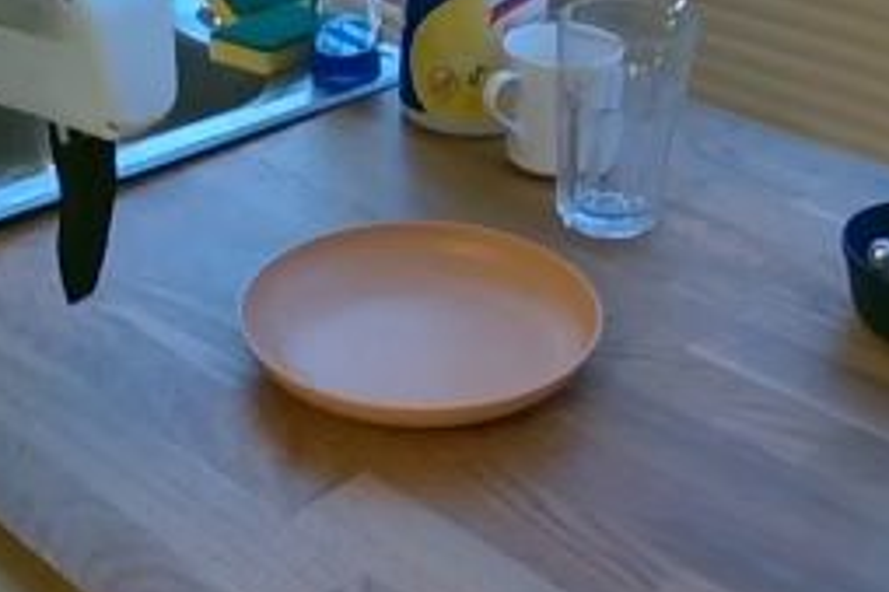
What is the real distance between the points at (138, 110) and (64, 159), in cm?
5.8
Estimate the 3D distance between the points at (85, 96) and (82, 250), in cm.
9.0
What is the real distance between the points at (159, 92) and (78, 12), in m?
0.049
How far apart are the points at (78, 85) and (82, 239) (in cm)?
8.7
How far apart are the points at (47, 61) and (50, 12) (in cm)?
2.1
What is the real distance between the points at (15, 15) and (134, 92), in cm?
6.5
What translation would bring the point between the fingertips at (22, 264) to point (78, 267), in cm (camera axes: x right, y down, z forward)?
3.6, 0.4, -4.0
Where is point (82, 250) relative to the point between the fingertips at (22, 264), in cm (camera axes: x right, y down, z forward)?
3.8, -0.4, -4.3
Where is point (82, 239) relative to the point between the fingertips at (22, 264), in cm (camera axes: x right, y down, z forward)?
3.9, -0.9, -4.7
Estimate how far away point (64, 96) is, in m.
0.576
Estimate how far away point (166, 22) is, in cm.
56.8
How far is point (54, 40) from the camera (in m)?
0.566
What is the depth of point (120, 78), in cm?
55.4
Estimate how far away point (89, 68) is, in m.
0.560
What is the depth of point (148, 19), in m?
0.559
